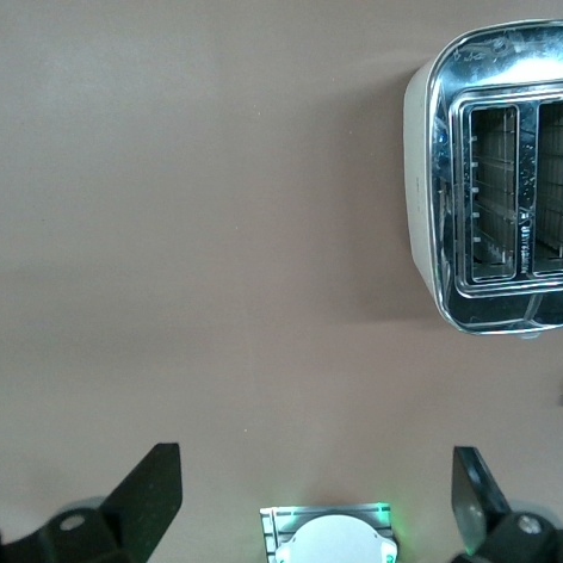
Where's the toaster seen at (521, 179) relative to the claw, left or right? right
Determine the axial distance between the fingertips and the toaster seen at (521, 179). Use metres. 0.220
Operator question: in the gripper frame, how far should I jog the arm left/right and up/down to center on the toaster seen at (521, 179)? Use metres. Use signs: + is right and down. [0.150, -0.122]
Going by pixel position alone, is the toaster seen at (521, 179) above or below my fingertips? above
